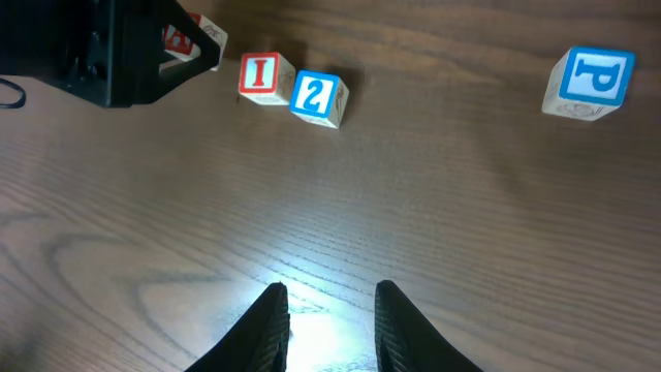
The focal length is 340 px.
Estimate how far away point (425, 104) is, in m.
0.232
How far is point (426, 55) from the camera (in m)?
0.234
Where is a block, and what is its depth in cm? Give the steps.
Location: (591, 73)
Opposite edges: (581, 119), (595, 47)
Span in the image = sqrt((595 - 581)**2 + (119 - 47)**2) = 73 px
Actual span ~ 3.9 cm
Depth = focal length * actual span / span in the image = 340 * 3.9 / 73 = 18.2 cm
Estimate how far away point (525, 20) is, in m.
0.216
